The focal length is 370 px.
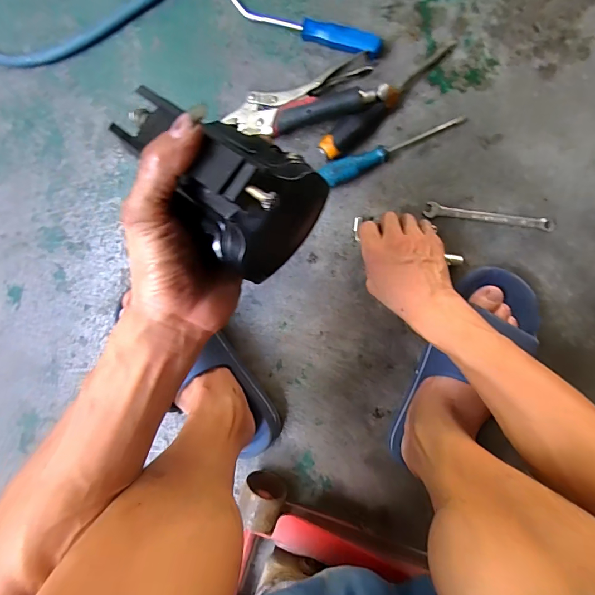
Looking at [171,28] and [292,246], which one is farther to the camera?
[171,28]

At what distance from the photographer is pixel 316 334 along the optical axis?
510 millimetres

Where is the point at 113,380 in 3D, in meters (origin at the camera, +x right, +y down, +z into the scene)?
(-0.117, 0.053, 0.238)

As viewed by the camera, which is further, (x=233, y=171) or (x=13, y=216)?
(x=13, y=216)

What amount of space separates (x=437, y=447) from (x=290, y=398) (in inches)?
8.39

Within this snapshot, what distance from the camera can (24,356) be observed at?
1.914 feet

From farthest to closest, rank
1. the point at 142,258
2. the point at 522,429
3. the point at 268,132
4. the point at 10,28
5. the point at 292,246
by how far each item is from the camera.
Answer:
the point at 10,28, the point at 268,132, the point at 522,429, the point at 292,246, the point at 142,258

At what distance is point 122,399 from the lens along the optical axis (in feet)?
0.785

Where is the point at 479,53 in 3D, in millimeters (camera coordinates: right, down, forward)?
(217, -290, 442)

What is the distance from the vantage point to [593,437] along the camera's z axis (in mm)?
278

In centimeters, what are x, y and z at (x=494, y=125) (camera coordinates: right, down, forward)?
(24.1, -21.1, 45.5)

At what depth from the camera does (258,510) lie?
0.483 meters

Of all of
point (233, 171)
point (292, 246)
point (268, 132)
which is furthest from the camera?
point (268, 132)

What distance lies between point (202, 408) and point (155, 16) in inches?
19.47

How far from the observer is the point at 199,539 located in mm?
229

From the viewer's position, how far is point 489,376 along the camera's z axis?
0.336 m

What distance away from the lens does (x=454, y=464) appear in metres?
0.329

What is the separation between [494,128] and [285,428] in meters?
0.476

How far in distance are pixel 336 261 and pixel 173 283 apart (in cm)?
30.1

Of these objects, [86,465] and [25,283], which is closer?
[86,465]

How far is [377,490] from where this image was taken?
1.702ft

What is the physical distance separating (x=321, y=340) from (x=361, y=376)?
0.074 meters

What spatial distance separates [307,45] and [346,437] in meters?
0.519
